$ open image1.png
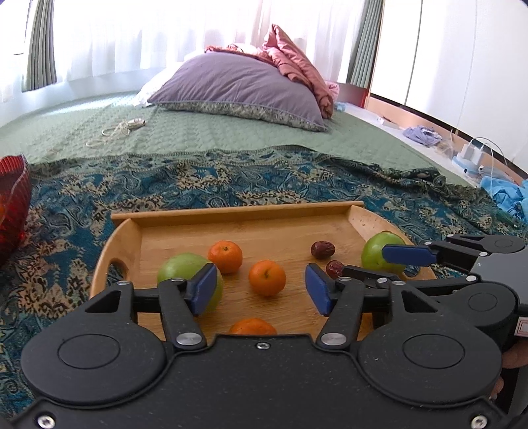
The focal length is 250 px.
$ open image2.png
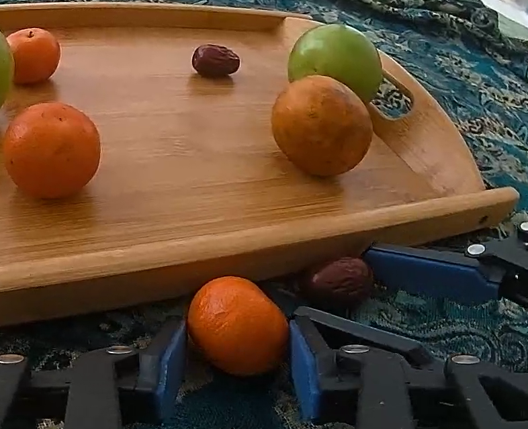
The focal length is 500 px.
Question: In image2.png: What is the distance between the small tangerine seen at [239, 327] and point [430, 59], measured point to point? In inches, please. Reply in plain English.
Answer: A straight line from the small tangerine seen at [239, 327] to point [430, 59] would be 17 inches long.

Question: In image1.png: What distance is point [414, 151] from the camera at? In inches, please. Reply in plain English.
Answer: The distance from the camera to point [414, 151] is 32 inches.

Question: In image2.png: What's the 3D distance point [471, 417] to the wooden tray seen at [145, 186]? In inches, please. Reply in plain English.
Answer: The vector from point [471, 417] to the wooden tray seen at [145, 186] has a length of 7 inches.

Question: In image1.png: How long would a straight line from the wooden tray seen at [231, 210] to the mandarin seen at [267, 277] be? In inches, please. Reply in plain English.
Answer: The segment joining the wooden tray seen at [231, 210] and the mandarin seen at [267, 277] has a length of 5 inches.

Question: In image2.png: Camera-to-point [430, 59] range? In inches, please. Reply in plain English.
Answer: Along the camera's viewing axis, point [430, 59] is 19 inches out.

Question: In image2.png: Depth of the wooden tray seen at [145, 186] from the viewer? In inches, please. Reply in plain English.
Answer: The camera depth at the wooden tray seen at [145, 186] is 8 inches.

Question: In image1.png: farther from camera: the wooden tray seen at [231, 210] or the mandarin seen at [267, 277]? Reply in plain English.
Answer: Depth comparison of the wooden tray seen at [231, 210] and the mandarin seen at [267, 277]: the farther is the wooden tray.

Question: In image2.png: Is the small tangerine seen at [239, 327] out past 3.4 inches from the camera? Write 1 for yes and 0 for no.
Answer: 1

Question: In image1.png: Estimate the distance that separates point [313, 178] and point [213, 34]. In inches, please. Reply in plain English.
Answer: Measured in 3D, the distance from point [313, 178] to point [213, 34] is 50 inches.

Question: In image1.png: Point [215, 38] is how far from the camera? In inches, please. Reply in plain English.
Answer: Point [215, 38] has a depth from the camera of 47 inches.

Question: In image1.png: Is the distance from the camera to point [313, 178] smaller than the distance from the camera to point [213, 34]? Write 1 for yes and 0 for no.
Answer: 1

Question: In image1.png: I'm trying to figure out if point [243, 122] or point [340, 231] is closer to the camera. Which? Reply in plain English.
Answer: Out of point [243, 122] and point [340, 231], closest to the camera is point [340, 231].

